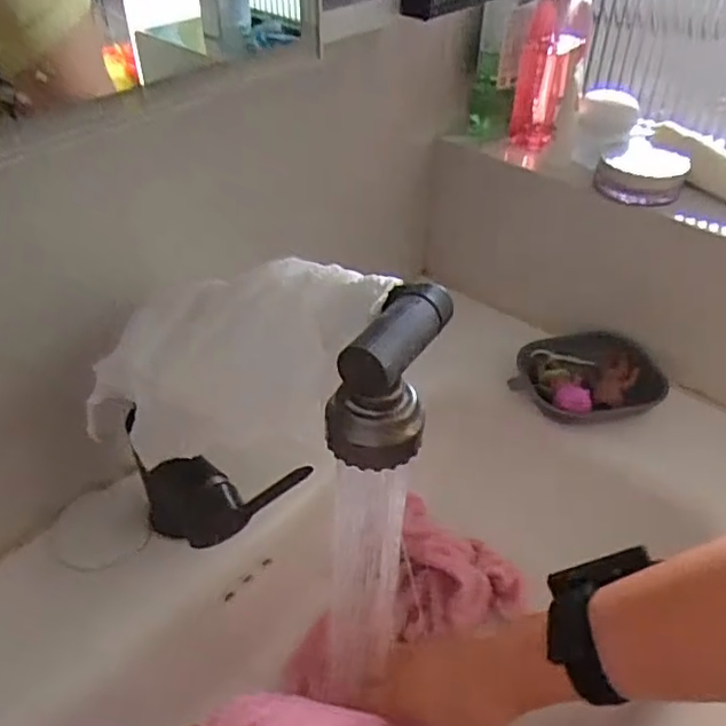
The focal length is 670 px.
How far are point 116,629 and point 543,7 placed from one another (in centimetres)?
61.3

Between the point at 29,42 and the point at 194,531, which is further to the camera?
the point at 29,42

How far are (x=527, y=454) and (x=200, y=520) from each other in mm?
288

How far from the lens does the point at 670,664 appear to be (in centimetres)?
34.8

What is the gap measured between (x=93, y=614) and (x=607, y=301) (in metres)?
0.508

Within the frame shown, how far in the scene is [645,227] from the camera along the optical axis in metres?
0.572

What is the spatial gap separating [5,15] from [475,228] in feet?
1.353

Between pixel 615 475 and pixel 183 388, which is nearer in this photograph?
pixel 183 388

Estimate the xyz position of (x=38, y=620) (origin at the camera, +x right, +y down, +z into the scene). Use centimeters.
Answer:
(-21.8, 17.3, 45.8)

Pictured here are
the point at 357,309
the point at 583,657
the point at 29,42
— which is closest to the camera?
the point at 357,309

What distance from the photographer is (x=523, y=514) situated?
57.9 cm

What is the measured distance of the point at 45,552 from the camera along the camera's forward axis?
473 millimetres

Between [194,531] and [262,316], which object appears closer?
[262,316]

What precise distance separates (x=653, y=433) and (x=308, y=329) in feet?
1.167

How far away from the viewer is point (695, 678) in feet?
1.132

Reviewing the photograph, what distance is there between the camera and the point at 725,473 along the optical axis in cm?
54.6

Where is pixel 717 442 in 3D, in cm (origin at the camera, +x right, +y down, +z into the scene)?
(30.0, 6.7, 55.7)

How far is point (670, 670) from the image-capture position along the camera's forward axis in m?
0.350

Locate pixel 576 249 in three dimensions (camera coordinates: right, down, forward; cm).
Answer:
(19.5, -10.4, 61.0)

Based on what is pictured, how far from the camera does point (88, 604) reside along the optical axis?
18.56 inches

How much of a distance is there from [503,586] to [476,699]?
0.456 ft

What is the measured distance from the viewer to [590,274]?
0.621 metres

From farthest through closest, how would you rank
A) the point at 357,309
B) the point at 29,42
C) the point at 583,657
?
the point at 29,42, the point at 583,657, the point at 357,309
